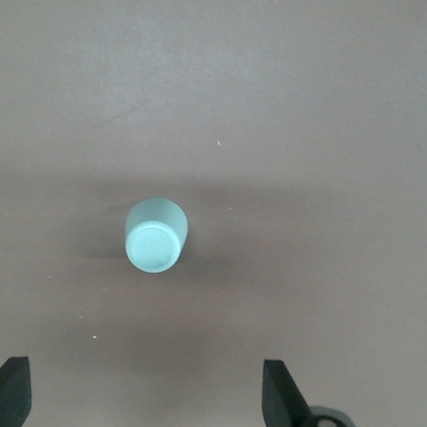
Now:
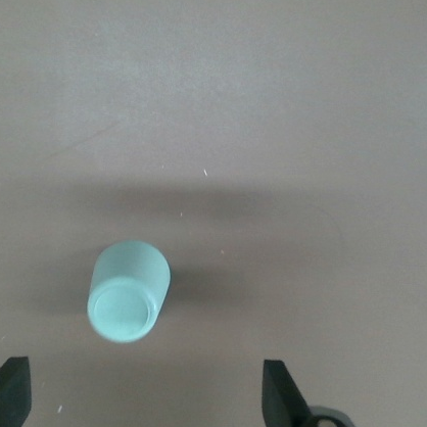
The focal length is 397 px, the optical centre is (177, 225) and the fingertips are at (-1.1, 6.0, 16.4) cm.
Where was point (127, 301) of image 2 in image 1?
[157, 239]
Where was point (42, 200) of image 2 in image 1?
[86, 164]
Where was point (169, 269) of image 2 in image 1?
[187, 224]
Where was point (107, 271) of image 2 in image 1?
[140, 217]
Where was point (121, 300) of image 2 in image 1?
[152, 238]
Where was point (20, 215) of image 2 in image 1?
[68, 175]
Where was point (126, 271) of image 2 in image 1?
[156, 217]
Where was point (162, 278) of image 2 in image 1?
[183, 227]
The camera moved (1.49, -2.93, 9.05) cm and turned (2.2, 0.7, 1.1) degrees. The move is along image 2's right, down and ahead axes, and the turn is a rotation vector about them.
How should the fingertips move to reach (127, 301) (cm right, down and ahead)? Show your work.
Same point in image 1: (157, 239)
Lens distortion: small
Without the rotation = (157, 239) rotated by (-2.2, -0.7, -1.1) degrees = (153, 255)
Parallax in y = 255 - 301 = -46 px
Pixels from centre = 255 - 225 = 30 px
Depth = (focal length · move down - pixels from centre · move ahead) / parallax = (397 · (-2.93) - 30 · 9.05) / (-46) = (-1163.21 - 271.5) / (-46) = -1434.71 / (-46) = 31.2 cm
Right of the camera = (x - centre x) · depth / focal length = (127 - 177) · 31.2 / 397 = -3.9 cm
Down from the camera = (y - centre y) · depth / focal length = (301 - 225) · 31.2 / 397 = 6.0 cm
Offset = (right, down, depth) - fingertips = (-3.9, 6.0, 31.2) - (-1.1, 6.0, 16.4) = (-2.8, 0.0, 14.8) cm
Between the fingers? no
